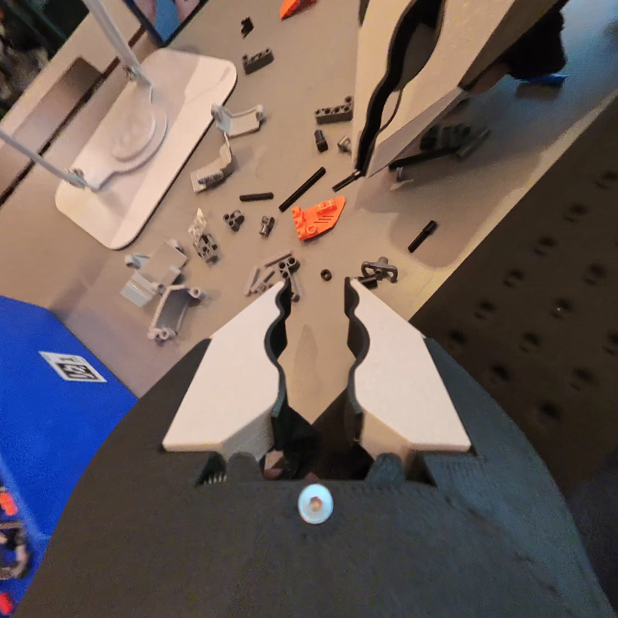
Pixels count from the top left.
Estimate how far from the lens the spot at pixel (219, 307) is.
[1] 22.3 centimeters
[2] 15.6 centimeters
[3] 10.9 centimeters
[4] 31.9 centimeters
[1]
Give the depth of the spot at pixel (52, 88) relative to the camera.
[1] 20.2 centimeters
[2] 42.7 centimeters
[2]
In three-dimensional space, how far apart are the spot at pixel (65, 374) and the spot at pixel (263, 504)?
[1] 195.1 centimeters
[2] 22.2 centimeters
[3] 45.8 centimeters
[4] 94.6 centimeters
[2]
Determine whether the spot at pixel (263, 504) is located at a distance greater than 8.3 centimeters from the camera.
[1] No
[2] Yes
[1]
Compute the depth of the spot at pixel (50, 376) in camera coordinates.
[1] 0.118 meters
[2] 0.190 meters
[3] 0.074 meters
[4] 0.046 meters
[2]
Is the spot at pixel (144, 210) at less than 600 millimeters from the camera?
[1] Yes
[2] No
[1]
